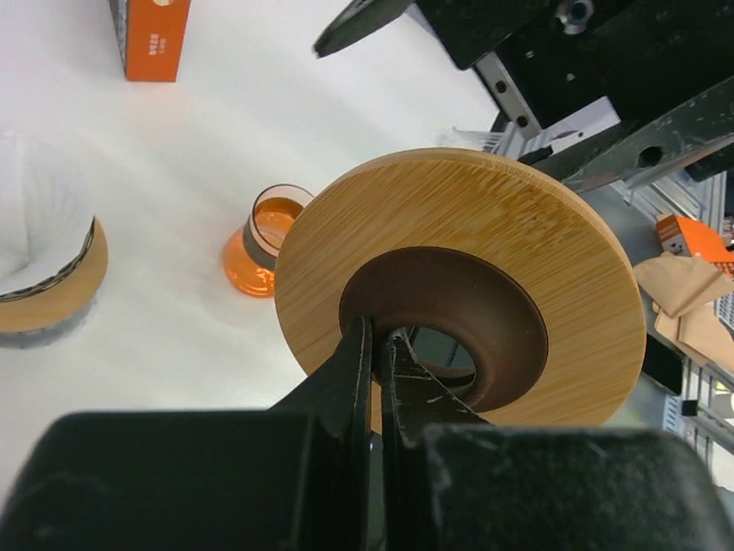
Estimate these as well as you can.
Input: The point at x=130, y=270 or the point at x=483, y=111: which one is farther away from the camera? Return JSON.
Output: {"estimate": "point at x=483, y=111"}
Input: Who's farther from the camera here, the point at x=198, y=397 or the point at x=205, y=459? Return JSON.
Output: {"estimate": "point at x=198, y=397"}
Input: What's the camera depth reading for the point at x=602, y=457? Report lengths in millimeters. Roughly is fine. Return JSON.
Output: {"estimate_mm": 31}
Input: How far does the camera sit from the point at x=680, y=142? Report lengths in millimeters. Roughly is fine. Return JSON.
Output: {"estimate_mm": 167}
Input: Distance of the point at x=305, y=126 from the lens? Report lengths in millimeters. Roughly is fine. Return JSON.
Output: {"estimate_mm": 617}
